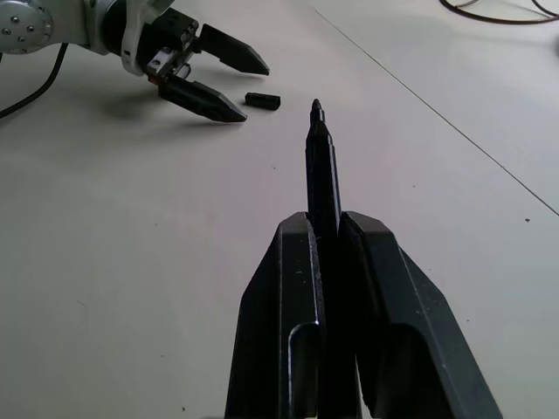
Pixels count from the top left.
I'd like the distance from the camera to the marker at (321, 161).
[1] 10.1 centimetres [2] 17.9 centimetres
1
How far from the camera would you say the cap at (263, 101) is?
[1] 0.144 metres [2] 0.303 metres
2
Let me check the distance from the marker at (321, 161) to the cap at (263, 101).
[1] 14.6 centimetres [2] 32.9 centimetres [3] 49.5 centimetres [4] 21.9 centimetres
4
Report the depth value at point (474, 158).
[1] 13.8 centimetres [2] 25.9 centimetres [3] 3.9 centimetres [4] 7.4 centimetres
2
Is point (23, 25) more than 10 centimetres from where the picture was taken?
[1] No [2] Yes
2
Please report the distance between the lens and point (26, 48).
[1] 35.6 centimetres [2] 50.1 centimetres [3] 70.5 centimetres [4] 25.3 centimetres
4
